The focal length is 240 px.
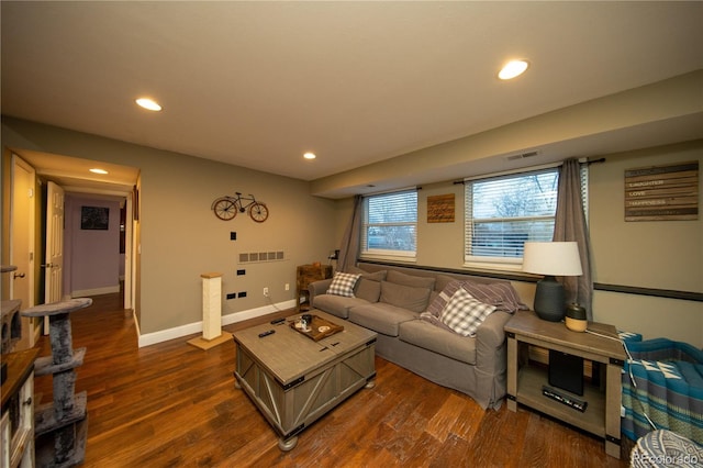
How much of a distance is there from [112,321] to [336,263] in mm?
3615

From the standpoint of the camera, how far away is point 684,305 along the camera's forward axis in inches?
75.2

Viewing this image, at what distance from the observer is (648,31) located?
1.20 meters

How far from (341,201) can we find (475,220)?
2.66m

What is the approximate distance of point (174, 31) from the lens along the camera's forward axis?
47.8 inches

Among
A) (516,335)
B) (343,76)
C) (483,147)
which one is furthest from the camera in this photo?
(483,147)

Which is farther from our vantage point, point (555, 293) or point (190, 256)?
point (190, 256)

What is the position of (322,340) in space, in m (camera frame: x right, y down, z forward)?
(-0.25, 0.90, 2.06)

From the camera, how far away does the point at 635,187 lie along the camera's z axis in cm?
210

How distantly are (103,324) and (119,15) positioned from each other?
4.23 meters

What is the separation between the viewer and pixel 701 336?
1846mm

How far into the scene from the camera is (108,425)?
1698 millimetres

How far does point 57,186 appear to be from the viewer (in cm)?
353

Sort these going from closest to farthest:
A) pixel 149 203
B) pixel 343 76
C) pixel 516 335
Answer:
pixel 343 76, pixel 516 335, pixel 149 203

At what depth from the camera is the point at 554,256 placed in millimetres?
1940

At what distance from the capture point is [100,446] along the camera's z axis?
60.4 inches

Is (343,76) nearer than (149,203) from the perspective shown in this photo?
Yes

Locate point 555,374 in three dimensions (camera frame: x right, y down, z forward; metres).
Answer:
(1.63, 1.12, 1.94)

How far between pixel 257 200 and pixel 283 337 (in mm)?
2459

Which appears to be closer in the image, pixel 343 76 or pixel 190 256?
pixel 343 76

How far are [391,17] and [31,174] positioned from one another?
4.14 m

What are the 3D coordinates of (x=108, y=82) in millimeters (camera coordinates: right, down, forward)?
(-1628, -1011, 1623)

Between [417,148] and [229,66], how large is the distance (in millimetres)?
2039
